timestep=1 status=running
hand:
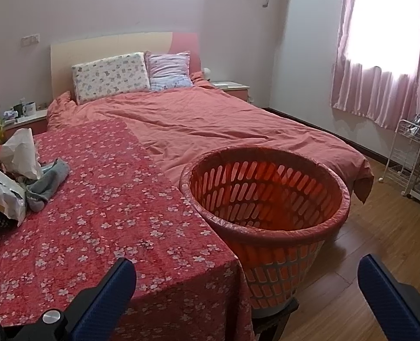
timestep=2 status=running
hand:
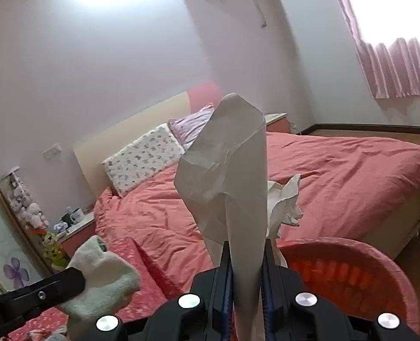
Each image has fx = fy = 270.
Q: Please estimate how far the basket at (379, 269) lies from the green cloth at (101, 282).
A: Around 0.9 feet.
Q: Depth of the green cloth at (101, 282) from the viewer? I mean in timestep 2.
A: That's 0.5 feet.
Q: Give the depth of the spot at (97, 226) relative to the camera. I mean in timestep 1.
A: 1.0 feet, roughly.
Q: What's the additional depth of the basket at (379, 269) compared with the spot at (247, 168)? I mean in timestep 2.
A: Just about 0.4 feet.
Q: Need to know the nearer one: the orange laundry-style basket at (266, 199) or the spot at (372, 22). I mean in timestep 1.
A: The orange laundry-style basket at (266, 199) is nearer.
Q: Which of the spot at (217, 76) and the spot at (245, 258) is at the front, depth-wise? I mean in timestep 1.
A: Should be the spot at (245, 258).
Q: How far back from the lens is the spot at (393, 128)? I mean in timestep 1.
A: Looks like 6.3 feet.
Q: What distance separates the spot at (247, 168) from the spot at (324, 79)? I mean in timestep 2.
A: Just about 9.6 feet.
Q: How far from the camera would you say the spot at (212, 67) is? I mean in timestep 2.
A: About 8.3 feet.
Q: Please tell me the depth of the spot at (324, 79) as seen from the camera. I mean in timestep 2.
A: It's roughly 8.5 feet from the lens.
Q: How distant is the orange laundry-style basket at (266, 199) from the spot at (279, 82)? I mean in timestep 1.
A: 9.5 feet or so.
